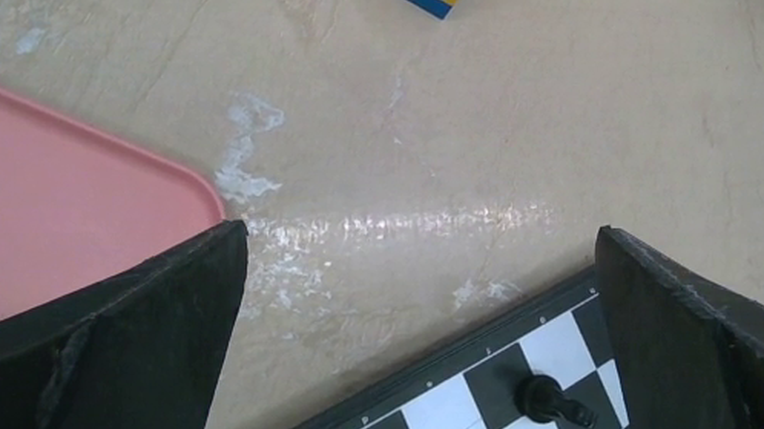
Along the approach axis, how far is the pink tray at x=45, y=195 ahead of the jaws, in cm? Number only.
Answer:
8.8
Looking at the image, how far left or right of the fingertips is the pink tray at x=45, y=195, in cm?
Answer:
left 18.5
